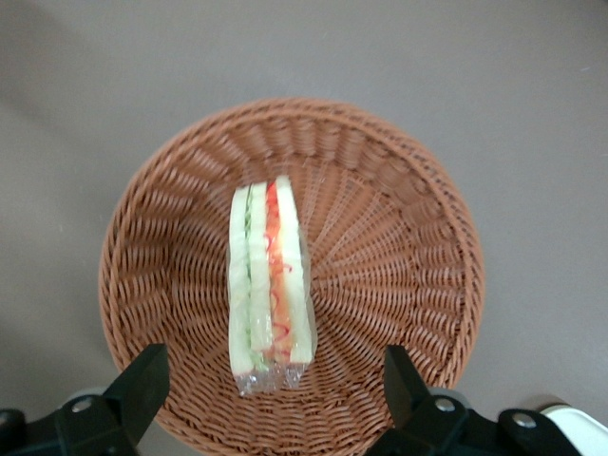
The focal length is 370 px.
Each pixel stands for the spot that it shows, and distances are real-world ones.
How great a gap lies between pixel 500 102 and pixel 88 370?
17.47 inches

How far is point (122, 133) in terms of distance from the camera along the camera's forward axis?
31.7 centimetres

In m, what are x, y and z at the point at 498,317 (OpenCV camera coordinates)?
(0.181, 0.080, 0.346)

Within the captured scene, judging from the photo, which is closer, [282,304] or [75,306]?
[282,304]

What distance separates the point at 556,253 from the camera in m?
0.34

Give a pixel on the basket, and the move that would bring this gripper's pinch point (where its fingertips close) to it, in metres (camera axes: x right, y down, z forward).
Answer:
[418, 247], offset (0.108, -0.040, 0.154)

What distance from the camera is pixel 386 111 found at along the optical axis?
323 millimetres

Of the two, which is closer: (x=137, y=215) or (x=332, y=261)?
(x=137, y=215)

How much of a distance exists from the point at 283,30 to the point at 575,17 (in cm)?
25.4

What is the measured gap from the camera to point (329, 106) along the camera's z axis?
10.48 inches

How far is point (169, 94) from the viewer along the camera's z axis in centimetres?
31.5

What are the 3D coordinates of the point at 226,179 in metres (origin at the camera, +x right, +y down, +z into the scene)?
(-0.067, -0.045, 0.310)

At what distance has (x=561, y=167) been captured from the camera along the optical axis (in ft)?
1.09

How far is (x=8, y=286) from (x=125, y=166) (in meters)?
0.15

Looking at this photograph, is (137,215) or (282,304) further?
(137,215)

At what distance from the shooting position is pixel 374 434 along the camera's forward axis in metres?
0.30

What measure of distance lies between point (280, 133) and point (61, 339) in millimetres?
270

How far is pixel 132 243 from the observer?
0.929 feet
